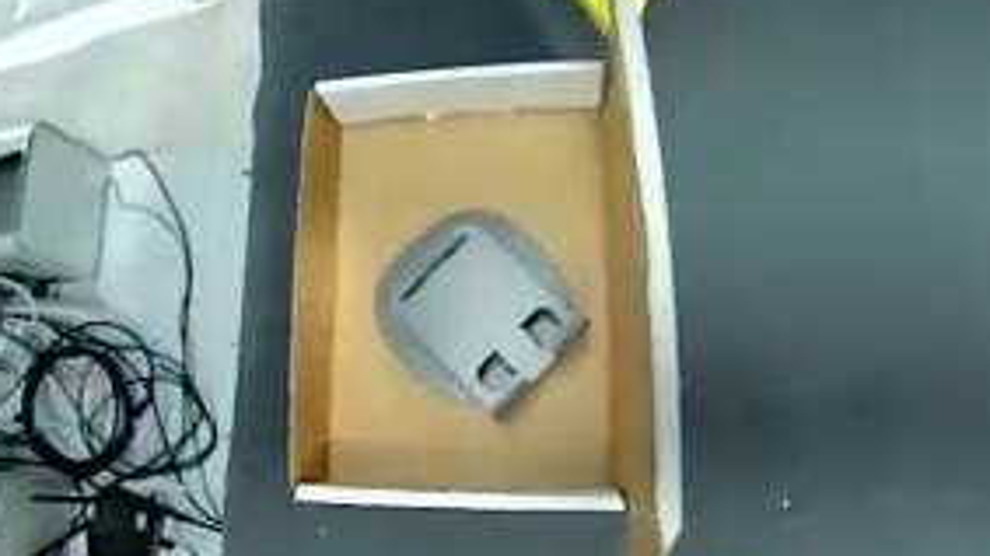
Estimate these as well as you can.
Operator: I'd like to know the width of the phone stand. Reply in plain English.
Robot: About 8.8cm, judging by the image.
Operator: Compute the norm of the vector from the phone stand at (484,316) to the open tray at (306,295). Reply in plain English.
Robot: My estimate is 8.4cm.
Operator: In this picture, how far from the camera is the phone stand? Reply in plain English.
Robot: 33.2cm or so.
